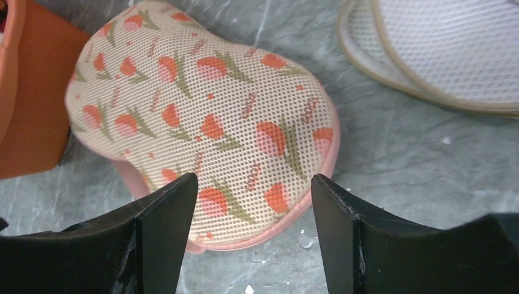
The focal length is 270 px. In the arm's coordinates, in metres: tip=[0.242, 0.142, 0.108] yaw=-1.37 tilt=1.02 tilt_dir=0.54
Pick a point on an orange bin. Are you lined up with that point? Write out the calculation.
Orange bin: pixel (42, 44)
Going straight down, the gripper lands at: (288, 175)
Offset right in the picture ≈ -0.299 m
Offset up in the picture ≈ 0.148 m
Picture right, in the arm's axes = (cos(yaw), sin(yaw)) = (cos(-1.37), sin(-1.37)) = (0.199, -0.980)
Picture up, in the arm's axes = (-sin(yaw), cos(yaw)) = (0.980, 0.199)
Move = offset right · picture right + offset up · picture up = -0.299 · (0.199, -0.980) + 0.148 · (0.980, 0.199) = (0.086, 0.322) m
Goal = tip + move = (0.242, 0.142) + (0.086, 0.322) = (0.328, 0.464) m
Length of the move = √(0.086² + 0.322²) = 0.333 m
Lined up (within 0.02 m)? 0.333 ≥ 0.02, so no
